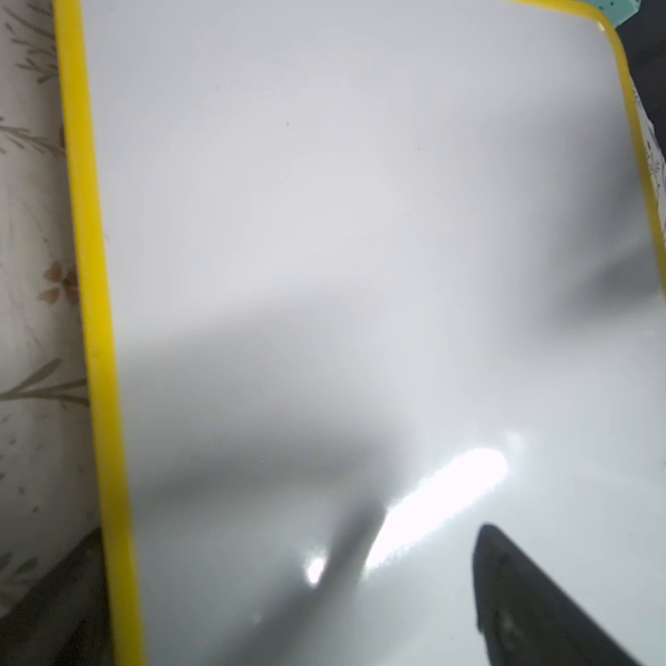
Would the board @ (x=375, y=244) remain out ahead of the end effector after it moves 37mm forward?
[A] No
[B] Yes
=> [B] Yes
Could you tell me the side and height adjustment to line the gripper up with the board?
[A] 24mm left / 48mm up
[B] 24mm left / 48mm down
[C] 24mm right / 48mm down
[D] 24mm right / 48mm up
=> [D] 24mm right / 48mm up
